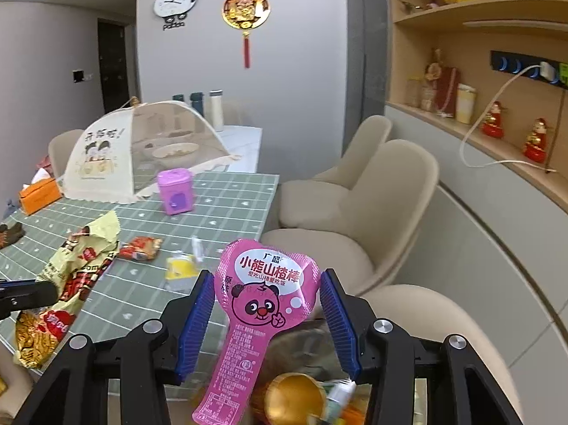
Could you tell me whether the pink bin would fit into a gap 140 millimetres wide? Write 1 for yes and 0 for no. -> 1
What's the as-the-crow-flies distance from the pink bin located at (x=175, y=183) to the orange tissue box located at (x=43, y=192) in millimeters? Roughly is fine. Write numbers in words. -> five hundred fifty-two millimetres
